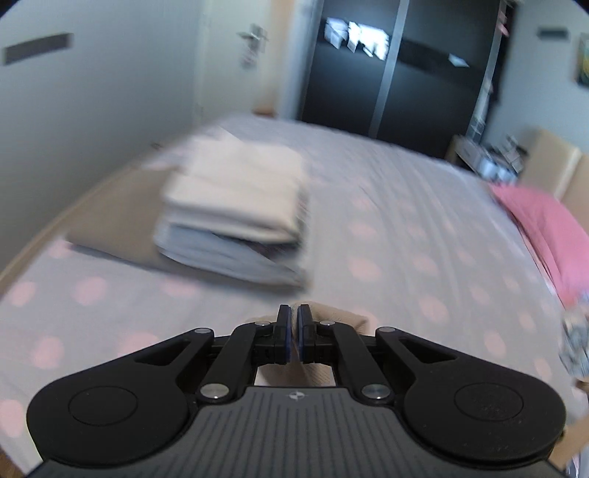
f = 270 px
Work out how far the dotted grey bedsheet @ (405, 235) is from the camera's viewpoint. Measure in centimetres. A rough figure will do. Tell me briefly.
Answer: Looks like 70 cm.
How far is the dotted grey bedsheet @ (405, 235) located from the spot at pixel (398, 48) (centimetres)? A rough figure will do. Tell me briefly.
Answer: Straight line: 211 cm.
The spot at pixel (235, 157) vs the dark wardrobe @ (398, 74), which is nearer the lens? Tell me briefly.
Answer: the spot at pixel (235, 157)
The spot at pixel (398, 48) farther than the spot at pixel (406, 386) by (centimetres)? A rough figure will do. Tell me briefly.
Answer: 174 cm more distance.
